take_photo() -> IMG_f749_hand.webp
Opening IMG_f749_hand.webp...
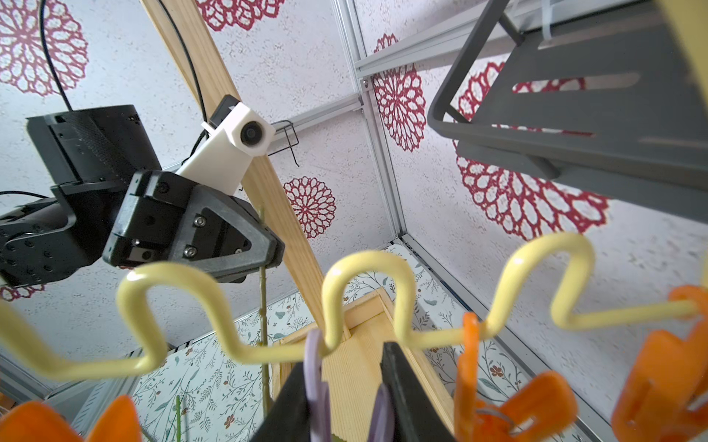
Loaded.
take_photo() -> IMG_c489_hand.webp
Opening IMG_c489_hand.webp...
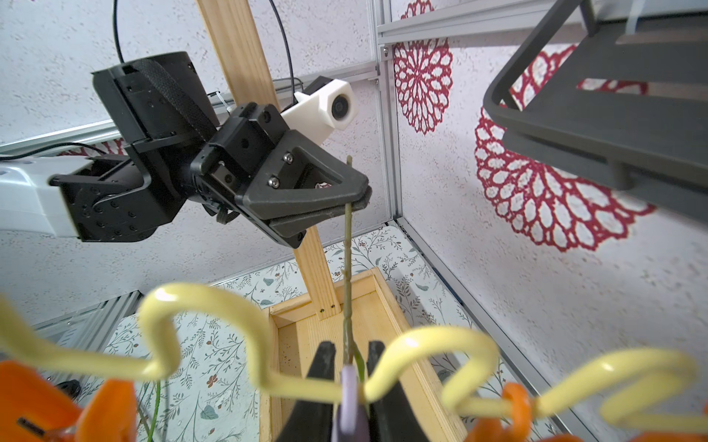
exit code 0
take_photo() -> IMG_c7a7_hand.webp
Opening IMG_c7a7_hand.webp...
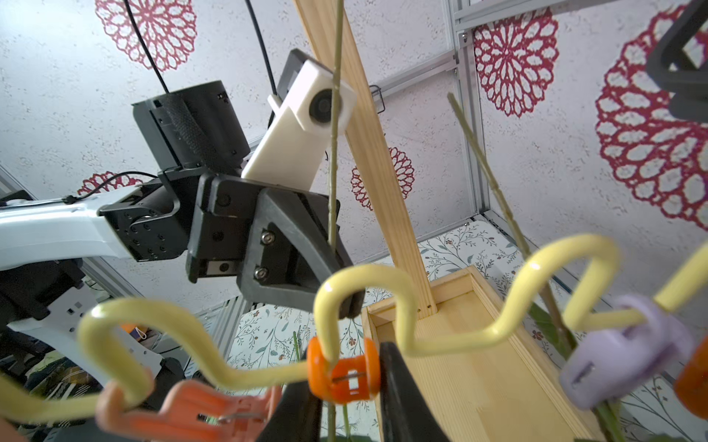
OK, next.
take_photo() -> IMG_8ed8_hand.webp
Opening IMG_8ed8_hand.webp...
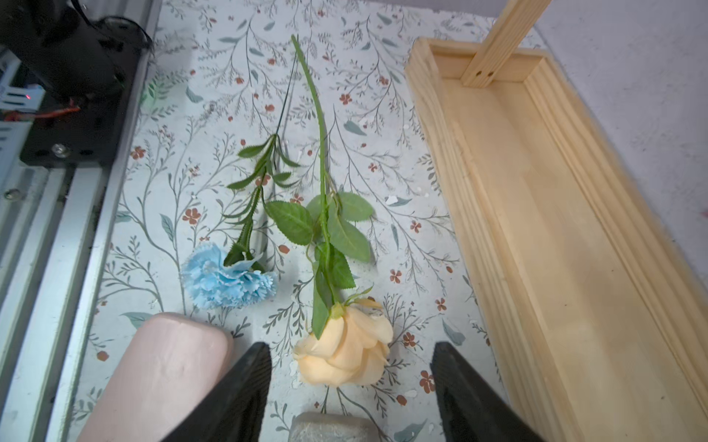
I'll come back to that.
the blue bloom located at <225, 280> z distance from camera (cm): 18
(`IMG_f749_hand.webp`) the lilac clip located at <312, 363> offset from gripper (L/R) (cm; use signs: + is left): 1
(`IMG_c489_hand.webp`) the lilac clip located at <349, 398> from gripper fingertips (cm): 3
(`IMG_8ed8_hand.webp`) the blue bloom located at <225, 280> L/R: left
